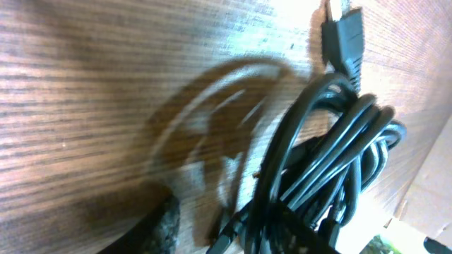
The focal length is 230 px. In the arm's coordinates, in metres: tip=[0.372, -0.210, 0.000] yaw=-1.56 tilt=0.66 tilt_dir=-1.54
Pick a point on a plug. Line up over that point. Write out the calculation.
Plug: pixel (342, 34)
Where the gripper would land: (224, 208)
Error right in the image ≈ 0.074 m
Error up in the image ≈ 0.065 m
Image right, in the arm's axes = (cos(yaw), sin(yaw)) = (cos(-1.56), sin(-1.56)) = (0.011, -1.000)
Image up, in the arm's axes = (-sin(yaw), cos(yaw)) = (1.000, 0.011)
Move = error right × image right + error up × image up = 0.074 × (0.011, -1.000) + 0.065 × (1.000, 0.011) = (0.066, -0.073) m
Target = tip + move = (0.372, -0.210) + (0.066, -0.073) = (0.438, -0.283) m
Distance to move = √(0.066² + (-0.073)²) = 0.098 m
Already lined up (within 0.02 m)? 0.098 ≥ 0.02, so no
